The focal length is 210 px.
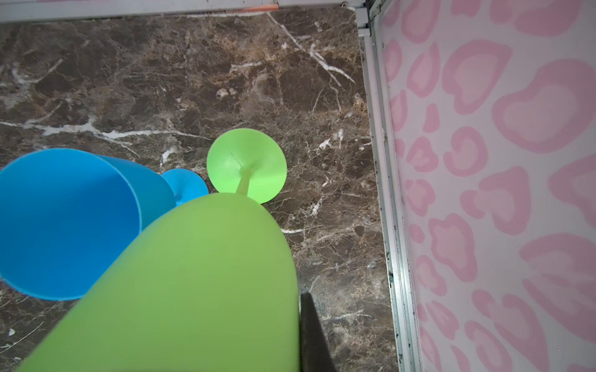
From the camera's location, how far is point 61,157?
124 millimetres

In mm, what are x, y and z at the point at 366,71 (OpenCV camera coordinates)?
(108, -167, 322)

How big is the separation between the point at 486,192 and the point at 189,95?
0.391m

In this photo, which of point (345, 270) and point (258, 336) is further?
point (345, 270)

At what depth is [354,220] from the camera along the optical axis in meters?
0.324

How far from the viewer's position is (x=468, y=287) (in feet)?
0.948

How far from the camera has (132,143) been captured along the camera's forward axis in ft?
0.897

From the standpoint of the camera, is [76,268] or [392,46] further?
[392,46]

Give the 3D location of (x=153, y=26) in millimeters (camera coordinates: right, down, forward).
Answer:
(-187, -197, 272)

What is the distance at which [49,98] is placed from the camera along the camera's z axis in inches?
10.15

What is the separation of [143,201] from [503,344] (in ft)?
1.352

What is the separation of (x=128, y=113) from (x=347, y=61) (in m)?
0.310

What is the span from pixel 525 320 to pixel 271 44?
44.3cm

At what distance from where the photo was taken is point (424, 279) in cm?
37.1

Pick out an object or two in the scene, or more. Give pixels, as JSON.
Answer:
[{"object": "green wine glass", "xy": [199, 283]}]

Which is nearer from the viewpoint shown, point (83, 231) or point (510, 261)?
point (83, 231)

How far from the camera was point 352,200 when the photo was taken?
1.057 ft

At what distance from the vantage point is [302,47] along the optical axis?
0.302 metres
